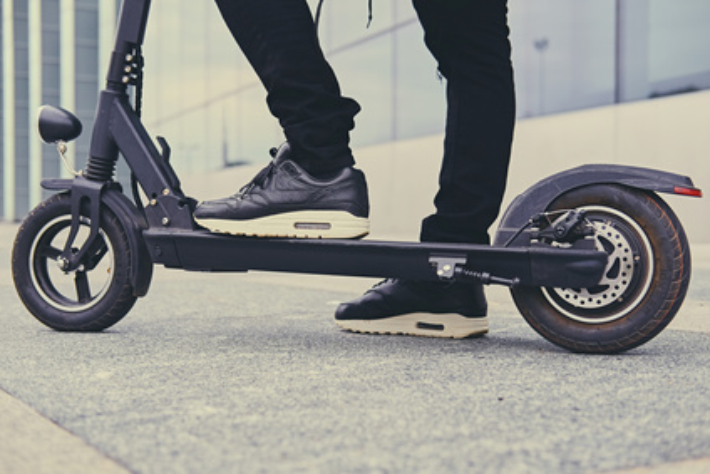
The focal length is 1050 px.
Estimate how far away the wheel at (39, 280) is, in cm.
181.5
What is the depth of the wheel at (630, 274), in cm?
149.0
